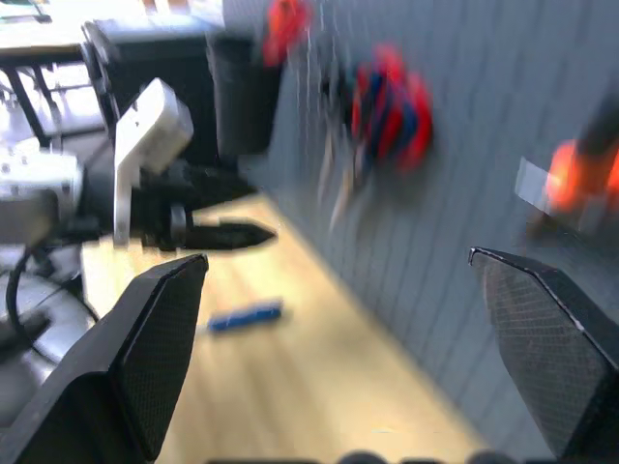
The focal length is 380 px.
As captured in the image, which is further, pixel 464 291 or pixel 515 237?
pixel 464 291

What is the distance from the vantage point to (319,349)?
0.403m

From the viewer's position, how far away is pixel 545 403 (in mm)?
74

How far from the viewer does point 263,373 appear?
1.257 feet

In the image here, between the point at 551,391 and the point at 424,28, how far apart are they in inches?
9.63

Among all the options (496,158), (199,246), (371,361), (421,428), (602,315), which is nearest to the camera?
(602,315)

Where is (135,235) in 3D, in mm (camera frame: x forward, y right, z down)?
(266, -119, 2)

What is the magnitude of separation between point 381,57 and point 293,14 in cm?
12.0

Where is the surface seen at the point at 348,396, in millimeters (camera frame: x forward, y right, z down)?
(361, 41, 156)

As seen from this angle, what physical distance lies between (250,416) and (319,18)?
0.373 meters

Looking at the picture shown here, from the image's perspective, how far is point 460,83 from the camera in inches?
9.36

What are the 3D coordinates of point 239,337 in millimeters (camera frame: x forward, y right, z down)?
(419, -72, 116)

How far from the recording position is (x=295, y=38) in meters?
0.381

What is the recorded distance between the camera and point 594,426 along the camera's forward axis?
0.062 metres

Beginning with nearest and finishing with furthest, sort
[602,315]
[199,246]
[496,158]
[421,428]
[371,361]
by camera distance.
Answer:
[602,315], [496,158], [199,246], [421,428], [371,361]

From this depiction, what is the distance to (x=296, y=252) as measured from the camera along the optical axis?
0.529m

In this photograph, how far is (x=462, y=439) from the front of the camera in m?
0.329

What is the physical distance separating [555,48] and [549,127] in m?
0.038

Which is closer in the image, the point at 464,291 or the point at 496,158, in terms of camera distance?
the point at 496,158

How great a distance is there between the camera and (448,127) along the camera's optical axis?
257mm

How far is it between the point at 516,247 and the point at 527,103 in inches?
3.46

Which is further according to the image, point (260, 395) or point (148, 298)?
point (260, 395)

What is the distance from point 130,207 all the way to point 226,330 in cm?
21.7
